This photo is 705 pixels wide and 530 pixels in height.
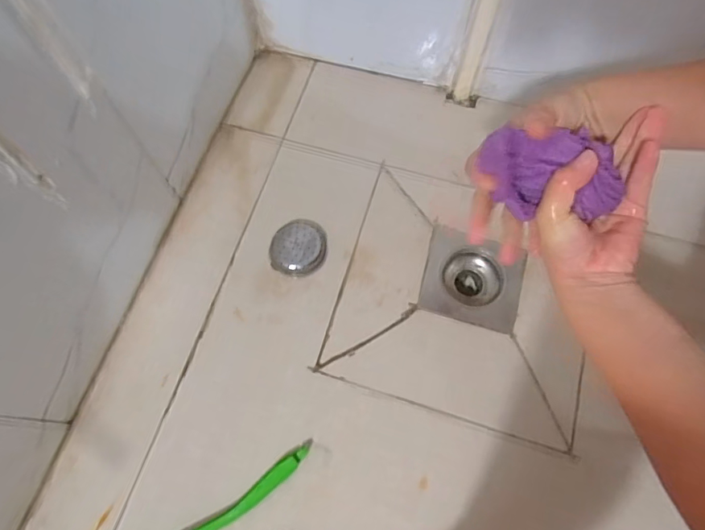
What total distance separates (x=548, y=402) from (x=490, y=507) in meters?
0.138

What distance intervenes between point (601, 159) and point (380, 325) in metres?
0.323

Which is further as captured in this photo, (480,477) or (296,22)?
(296,22)

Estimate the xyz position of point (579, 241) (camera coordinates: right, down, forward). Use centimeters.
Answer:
(17.5, -1.9, 37.5)

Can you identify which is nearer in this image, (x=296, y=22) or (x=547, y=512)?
(x=547, y=512)

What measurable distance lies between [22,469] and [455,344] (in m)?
0.483

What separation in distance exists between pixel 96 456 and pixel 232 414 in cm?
15.5

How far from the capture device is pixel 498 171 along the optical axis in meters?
0.369

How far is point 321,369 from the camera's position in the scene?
0.586 m

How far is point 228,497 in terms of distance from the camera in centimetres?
53.8

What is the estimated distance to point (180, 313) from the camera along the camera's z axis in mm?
602

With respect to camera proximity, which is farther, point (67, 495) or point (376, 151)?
point (376, 151)

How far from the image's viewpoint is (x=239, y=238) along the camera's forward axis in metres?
0.652

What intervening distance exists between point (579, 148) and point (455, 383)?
317 millimetres

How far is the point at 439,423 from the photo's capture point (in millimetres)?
564

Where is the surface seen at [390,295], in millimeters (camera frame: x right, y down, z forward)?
(49, 38, 619)

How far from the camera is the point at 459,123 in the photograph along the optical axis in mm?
712

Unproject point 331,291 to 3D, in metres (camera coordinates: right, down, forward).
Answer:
(-0.027, 0.033, 0.622)

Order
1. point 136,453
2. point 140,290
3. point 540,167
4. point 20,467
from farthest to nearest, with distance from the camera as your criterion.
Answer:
point 140,290 > point 136,453 > point 20,467 > point 540,167

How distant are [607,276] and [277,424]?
38.7cm

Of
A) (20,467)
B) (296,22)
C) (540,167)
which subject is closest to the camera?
(540,167)

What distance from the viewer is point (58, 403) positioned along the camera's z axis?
530 millimetres

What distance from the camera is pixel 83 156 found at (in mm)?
459
